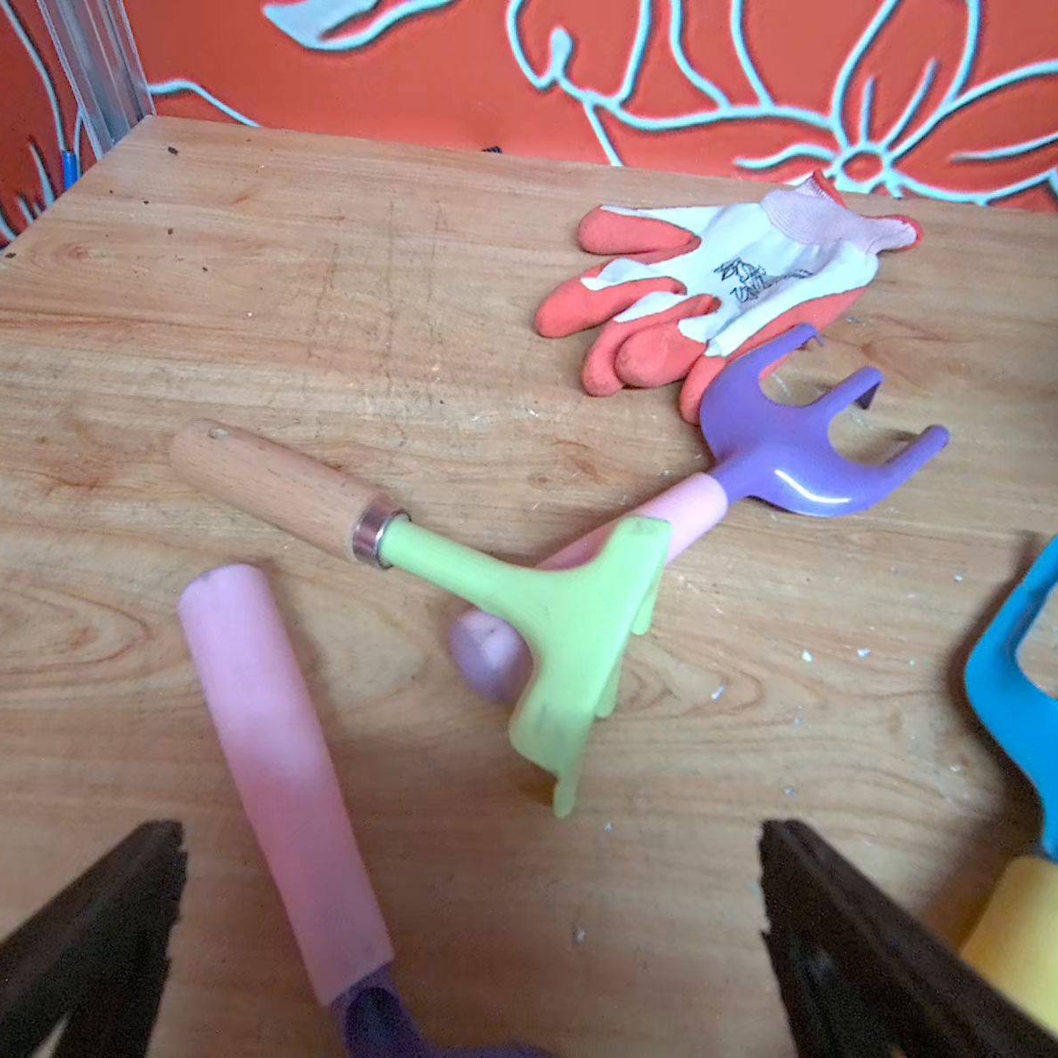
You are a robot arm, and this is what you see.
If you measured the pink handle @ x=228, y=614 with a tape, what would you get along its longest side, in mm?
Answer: Roughly 98 millimeters.
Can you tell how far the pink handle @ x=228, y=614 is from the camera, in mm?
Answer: Roughly 158 millimeters.
